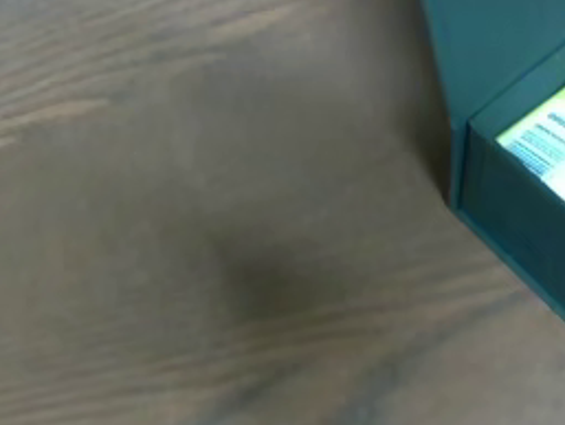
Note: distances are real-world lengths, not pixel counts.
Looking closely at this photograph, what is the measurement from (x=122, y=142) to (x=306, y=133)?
10.5cm

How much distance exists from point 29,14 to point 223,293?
0.24 meters

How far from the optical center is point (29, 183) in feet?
1.34

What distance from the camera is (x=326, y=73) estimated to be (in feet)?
1.32

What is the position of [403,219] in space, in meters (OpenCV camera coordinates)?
(0.056, 0.004, 0.363)

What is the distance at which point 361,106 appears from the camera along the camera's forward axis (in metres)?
0.39

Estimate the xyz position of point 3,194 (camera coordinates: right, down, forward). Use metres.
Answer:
(-0.167, -0.011, 0.408)

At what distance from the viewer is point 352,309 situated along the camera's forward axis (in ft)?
1.15

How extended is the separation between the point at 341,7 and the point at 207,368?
8.34 inches

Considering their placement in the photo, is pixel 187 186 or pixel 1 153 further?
pixel 1 153

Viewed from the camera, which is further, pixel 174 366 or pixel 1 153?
pixel 1 153

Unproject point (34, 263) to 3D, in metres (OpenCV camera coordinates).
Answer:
(-0.140, 0.028, 0.387)

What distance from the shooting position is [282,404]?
0.34 m

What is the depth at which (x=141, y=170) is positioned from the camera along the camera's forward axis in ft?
1.31

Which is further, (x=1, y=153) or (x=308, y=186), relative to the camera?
(x=1, y=153)

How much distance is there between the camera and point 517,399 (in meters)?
0.33

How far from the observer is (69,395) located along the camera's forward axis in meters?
0.35

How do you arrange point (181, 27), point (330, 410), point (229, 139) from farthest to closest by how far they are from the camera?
point (181, 27) > point (229, 139) > point (330, 410)

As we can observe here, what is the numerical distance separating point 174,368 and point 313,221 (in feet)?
0.33

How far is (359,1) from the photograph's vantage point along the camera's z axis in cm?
41.6

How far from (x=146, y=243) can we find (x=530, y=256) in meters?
0.18

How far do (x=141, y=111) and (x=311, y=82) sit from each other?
9.7cm

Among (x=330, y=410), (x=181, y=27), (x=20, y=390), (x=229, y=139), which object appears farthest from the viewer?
(x=181, y=27)
